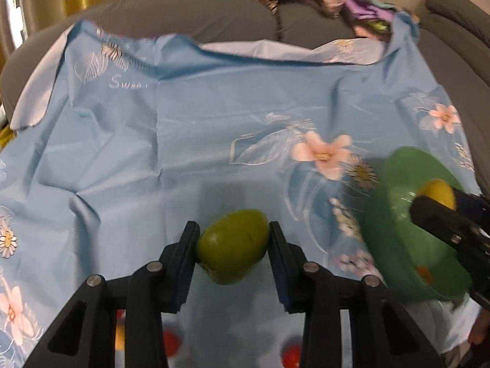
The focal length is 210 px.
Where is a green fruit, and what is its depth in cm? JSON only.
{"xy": [230, 246], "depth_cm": 9.2}
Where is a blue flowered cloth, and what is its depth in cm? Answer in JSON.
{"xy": [139, 139], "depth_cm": 24.5}
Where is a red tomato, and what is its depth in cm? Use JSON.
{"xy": [171, 340], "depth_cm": 12.7}
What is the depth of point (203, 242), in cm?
9.5
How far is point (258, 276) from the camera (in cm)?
18.5
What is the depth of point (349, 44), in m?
0.41
